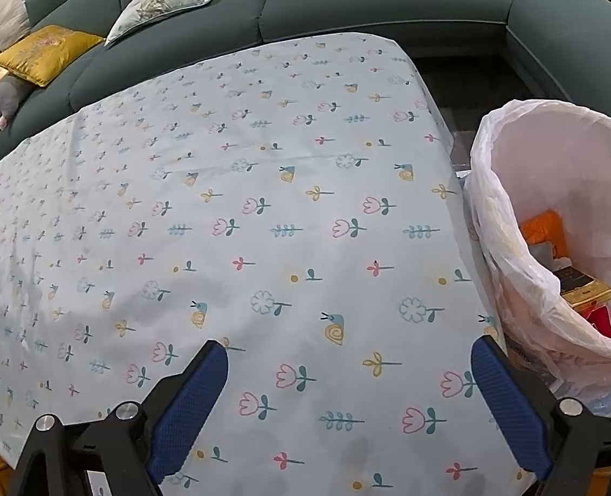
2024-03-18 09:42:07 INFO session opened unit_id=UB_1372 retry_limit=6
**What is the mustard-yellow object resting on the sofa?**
It is a cushion.

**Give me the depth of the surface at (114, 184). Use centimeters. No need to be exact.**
33 centimeters

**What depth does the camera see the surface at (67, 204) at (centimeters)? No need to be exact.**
34 centimeters

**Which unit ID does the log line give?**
The unit ID in the log line is UB_1372.

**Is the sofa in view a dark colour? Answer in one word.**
Yes

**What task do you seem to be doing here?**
I seem to be clearing rubbish from the table into the lined bin beside it.

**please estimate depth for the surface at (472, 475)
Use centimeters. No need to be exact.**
13 centimeters

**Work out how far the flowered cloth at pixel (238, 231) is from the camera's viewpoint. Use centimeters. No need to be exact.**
25 centimeters

